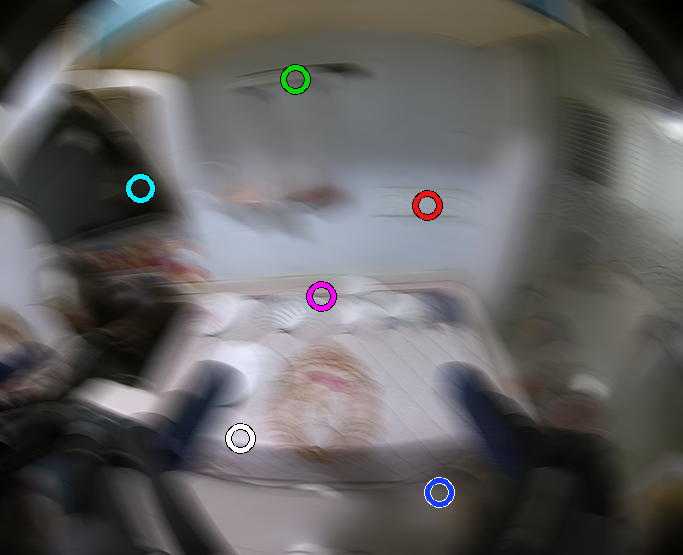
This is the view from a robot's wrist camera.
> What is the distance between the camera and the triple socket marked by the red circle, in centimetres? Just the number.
74.6
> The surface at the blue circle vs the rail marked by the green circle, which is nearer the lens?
rail marked by the green circle
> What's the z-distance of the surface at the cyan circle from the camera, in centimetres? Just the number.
56.6
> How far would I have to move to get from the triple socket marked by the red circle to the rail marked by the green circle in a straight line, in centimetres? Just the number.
52.8
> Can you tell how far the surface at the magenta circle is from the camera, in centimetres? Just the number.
88.9
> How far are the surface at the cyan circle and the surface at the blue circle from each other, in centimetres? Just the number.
166.2
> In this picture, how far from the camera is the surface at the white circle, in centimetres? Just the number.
48.5
